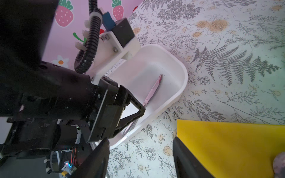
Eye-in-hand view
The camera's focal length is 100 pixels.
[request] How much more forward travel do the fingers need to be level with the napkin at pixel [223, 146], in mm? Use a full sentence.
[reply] Moving straight along its axis, the tool tip reaches the level of the napkin at pixel [223, 146] after 51 mm.
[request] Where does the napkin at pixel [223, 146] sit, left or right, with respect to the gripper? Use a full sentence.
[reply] To grasp the napkin at pixel [223, 146], the jaws have to slide right.
